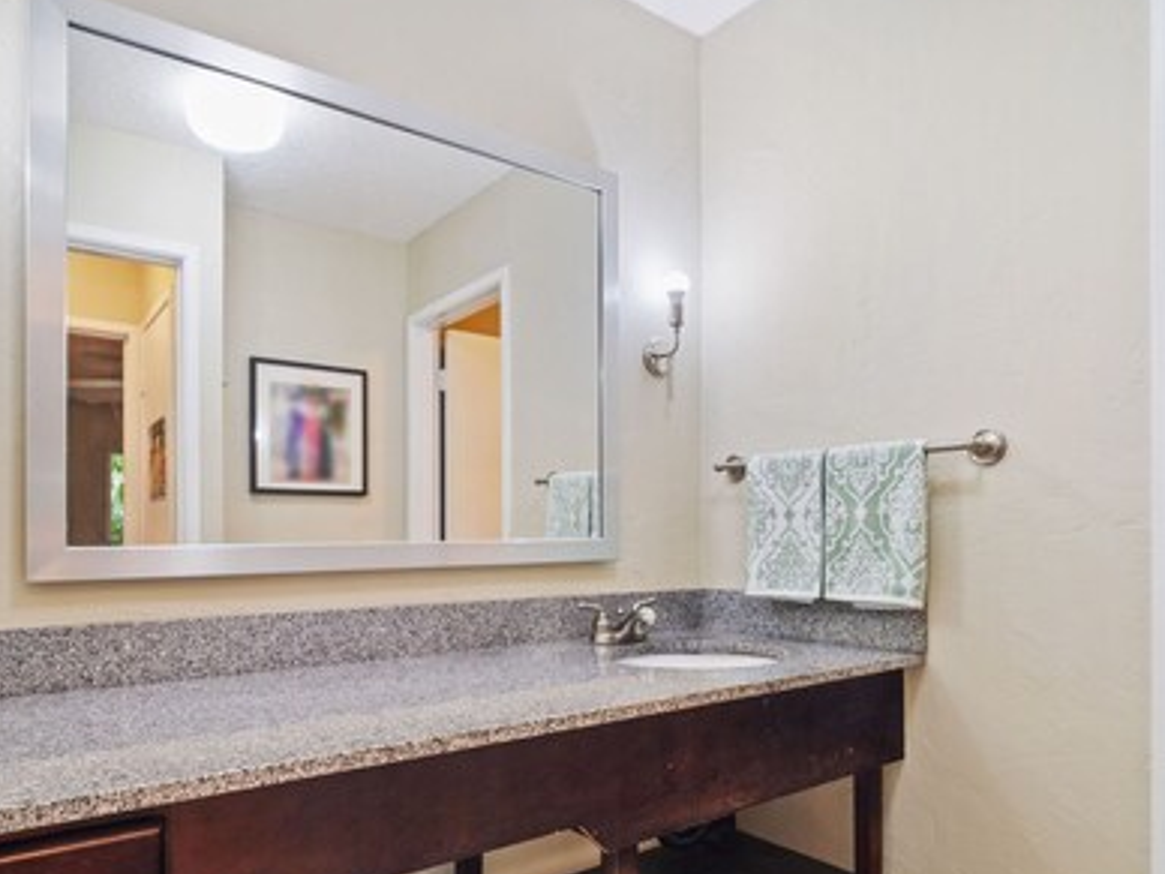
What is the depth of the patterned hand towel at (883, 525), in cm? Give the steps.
Edges: (876, 443), (875, 608)
Real size ≈ 33.2 cm
Size in pixels = sqrt((876 - 875)^2 + (608 - 443)^2) = 165 px
Focal length ≈ 810 px
Depth = focal length * real size / size in pixels = 810 * 33.2 / 165 = 163.0 cm
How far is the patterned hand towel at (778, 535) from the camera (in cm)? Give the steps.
Edges: (784, 452), (787, 600)
Real size ≈ 32.9 cm
Size in pixels = sqrt((787 - 784)^2 + (600 - 452)^2) = 148 px
Depth = focal length * real size / size in pixels = 810 * 32.9 / 148 = 180.1 cm
